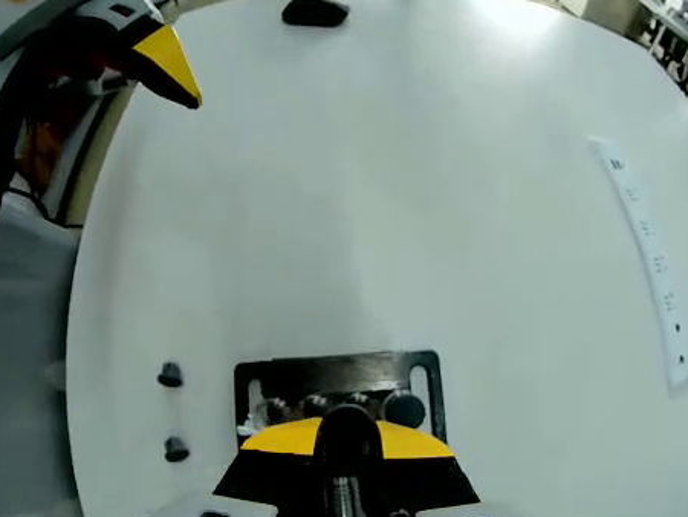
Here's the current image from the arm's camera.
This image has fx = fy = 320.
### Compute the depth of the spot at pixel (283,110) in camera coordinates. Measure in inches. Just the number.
11.5

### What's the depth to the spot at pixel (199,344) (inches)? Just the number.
8.2

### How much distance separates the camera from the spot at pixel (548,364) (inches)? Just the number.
7.8

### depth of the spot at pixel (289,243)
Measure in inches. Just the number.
9.3

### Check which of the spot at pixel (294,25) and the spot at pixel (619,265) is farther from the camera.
spot at pixel (294,25)

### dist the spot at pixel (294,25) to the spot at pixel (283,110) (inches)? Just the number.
7.8

